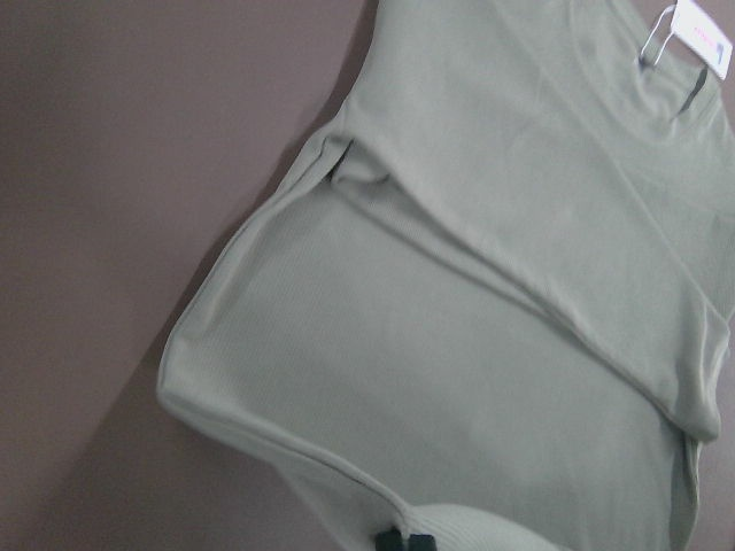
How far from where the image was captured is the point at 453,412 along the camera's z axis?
39.8 centimetres

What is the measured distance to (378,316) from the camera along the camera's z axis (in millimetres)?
372

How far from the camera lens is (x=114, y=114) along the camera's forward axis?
29.9 centimetres

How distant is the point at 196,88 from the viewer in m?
0.319

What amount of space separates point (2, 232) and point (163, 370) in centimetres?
10.9

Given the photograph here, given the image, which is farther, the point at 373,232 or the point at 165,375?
the point at 373,232

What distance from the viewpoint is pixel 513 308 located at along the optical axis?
0.428 m

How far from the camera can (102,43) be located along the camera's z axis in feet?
0.970

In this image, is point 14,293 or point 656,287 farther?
point 656,287

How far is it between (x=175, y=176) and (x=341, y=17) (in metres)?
0.158

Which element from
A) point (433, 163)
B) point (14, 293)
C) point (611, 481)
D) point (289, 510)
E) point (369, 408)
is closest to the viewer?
point (14, 293)

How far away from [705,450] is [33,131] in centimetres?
63.3

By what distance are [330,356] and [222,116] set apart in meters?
0.166

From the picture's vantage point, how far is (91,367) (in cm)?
29.3

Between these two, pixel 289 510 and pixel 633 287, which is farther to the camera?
pixel 633 287

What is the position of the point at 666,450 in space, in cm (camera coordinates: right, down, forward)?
(28.7, 16.5, 51.2)

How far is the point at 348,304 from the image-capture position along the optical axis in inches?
14.26

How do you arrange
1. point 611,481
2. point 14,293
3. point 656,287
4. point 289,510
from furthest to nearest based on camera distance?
point 656,287
point 611,481
point 289,510
point 14,293

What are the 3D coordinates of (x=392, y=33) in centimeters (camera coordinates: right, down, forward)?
(1.7, -17.3, 37.8)

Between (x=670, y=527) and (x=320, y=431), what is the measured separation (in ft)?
1.265

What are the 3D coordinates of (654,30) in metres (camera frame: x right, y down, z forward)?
(0.272, -0.236, 0.505)

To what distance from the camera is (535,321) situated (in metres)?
0.439

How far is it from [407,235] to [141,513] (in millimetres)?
241
